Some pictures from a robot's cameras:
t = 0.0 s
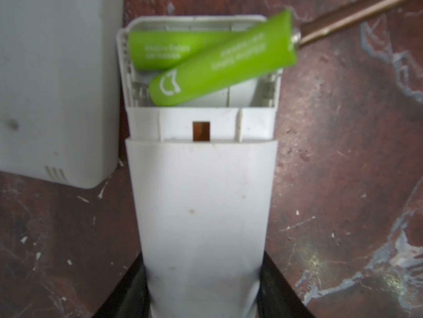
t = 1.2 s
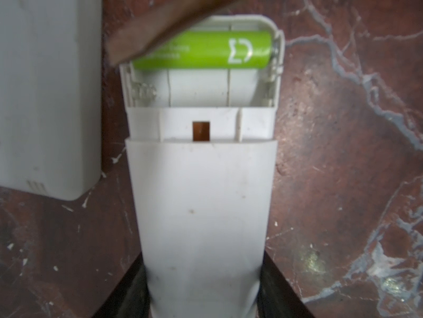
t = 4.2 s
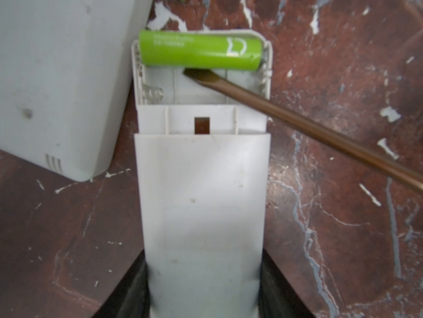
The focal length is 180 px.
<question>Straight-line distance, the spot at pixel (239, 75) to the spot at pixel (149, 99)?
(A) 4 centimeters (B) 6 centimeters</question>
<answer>A</answer>
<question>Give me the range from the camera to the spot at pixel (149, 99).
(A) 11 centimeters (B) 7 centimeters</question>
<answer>B</answer>
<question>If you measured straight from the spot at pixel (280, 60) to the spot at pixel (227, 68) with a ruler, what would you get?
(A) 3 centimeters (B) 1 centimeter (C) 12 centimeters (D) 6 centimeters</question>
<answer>A</answer>
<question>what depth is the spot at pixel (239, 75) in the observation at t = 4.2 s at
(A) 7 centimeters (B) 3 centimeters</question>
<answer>A</answer>
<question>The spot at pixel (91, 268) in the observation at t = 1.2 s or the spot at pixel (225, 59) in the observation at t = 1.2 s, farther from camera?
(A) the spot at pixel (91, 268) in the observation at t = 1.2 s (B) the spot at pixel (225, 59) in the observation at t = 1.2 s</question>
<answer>A</answer>
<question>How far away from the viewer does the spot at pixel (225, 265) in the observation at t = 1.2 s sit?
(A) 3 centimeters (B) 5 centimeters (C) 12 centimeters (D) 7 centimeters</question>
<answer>D</answer>
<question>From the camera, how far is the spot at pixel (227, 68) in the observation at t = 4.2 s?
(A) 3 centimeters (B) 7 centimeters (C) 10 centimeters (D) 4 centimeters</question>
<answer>B</answer>
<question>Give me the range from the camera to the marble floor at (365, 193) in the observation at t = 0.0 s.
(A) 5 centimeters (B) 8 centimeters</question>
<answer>B</answer>
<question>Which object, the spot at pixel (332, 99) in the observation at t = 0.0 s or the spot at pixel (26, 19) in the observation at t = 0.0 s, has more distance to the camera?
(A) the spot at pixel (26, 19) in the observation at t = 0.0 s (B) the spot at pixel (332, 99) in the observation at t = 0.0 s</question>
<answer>B</answer>
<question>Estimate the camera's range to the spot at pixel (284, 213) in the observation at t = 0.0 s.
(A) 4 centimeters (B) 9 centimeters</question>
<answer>B</answer>
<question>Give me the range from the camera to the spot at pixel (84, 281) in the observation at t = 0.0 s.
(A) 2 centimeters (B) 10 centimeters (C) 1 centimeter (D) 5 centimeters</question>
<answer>B</answer>
